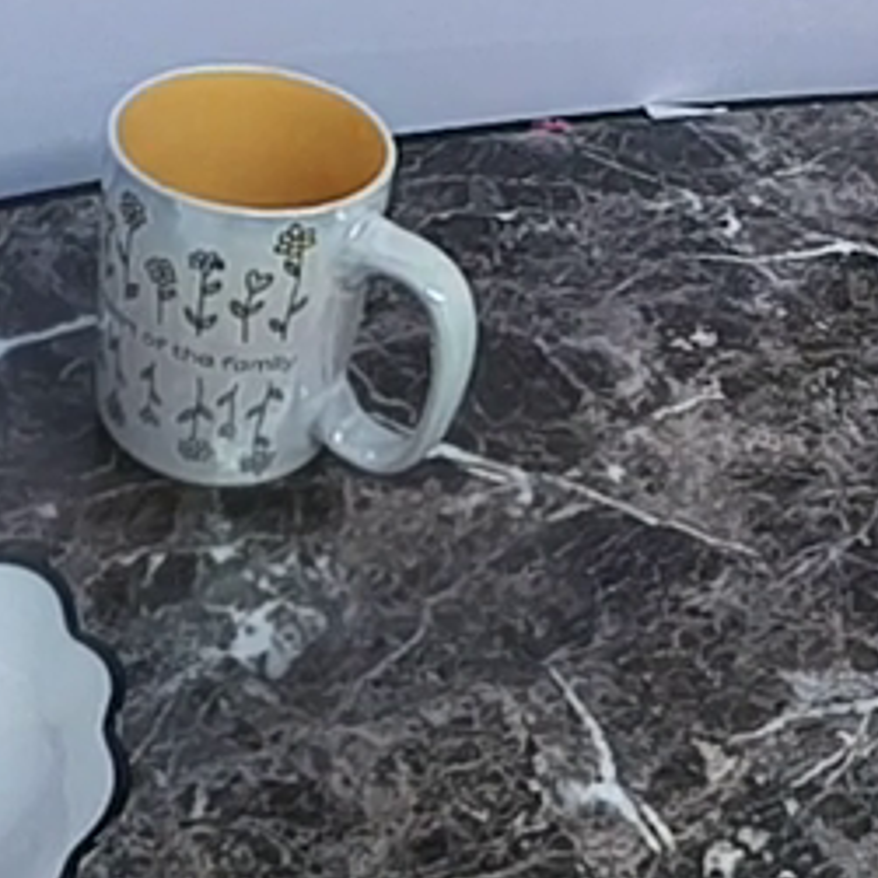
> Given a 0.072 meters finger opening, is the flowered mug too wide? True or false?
True.
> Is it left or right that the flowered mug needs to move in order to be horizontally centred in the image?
Right.
